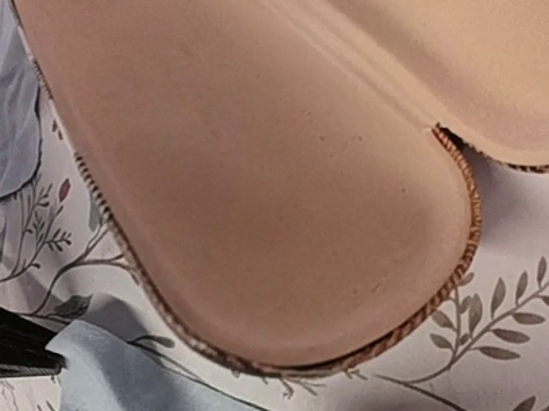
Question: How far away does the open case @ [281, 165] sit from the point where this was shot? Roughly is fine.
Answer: 8 cm

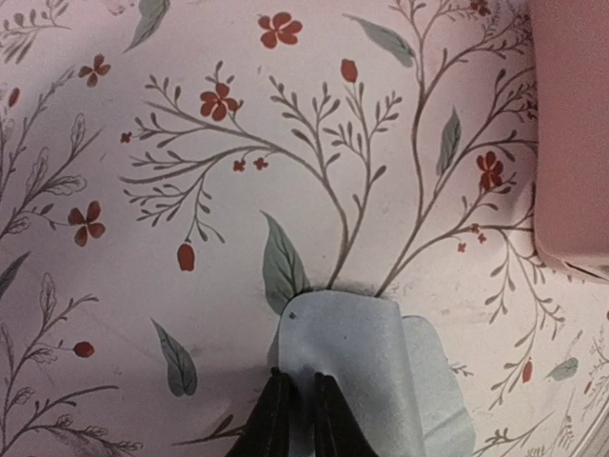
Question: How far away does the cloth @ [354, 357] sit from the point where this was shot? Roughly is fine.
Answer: 10 cm

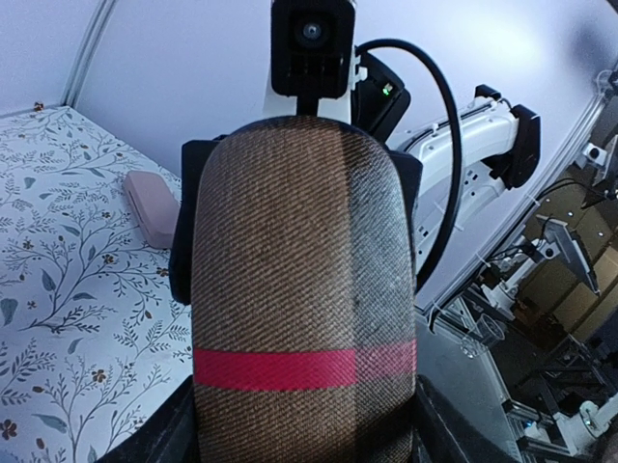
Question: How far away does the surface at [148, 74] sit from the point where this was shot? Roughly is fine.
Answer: 60 cm

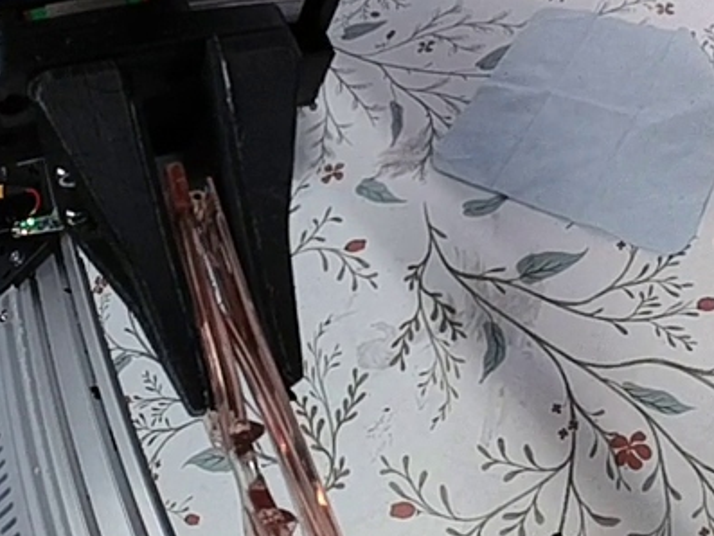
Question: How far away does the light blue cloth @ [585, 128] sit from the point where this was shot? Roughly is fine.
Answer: 28 cm

